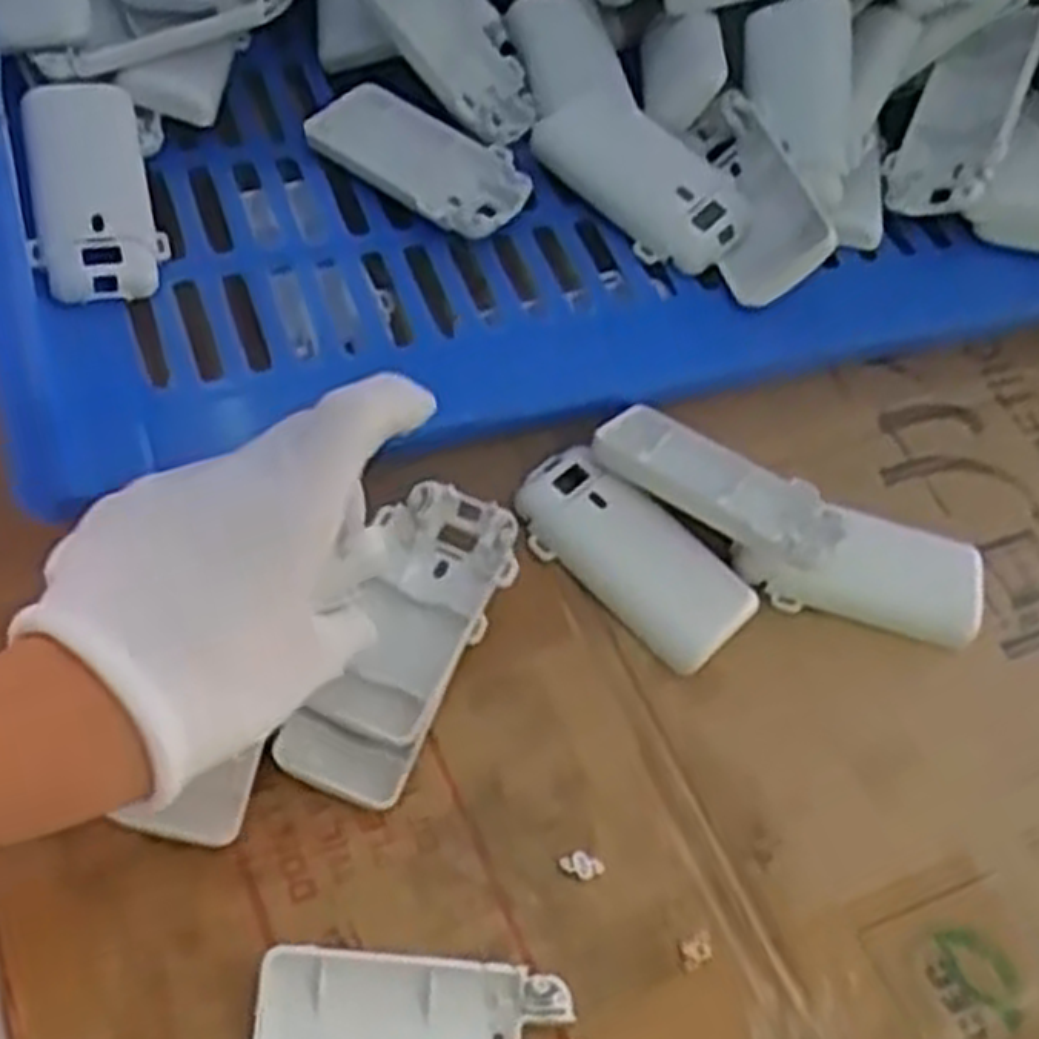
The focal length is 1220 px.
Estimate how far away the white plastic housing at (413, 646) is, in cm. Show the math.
Edge pixels: (469, 494), (333, 794)
Real span ≈ 11.5 cm
Span in pixels = √((469 - 333)² + (794 - 494)²) = 329 px
Distance = focal length · real span / span in pixels = 1220 · 11.5 / 329 = 42.6 cm
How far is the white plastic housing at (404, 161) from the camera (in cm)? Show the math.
Edge pixels: (319, 111), (520, 211)
Real span ≈ 9.7 cm
Span in pixels = √((520 - 319)² + (211 - 111)²) = 225 px
Distance = focal length · real span / span in pixels = 1220 · 9.7 / 225 = 52.6 cm
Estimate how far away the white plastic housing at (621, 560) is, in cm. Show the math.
Edge pixels: (530, 472), (729, 639)
Real span ≈ 10.0 cm
Span in pixels = √((729 - 530)² + (639 - 472)²) = 260 px
Distance = focal length · real span / span in pixels = 1220 · 10.0 / 260 = 46.9 cm
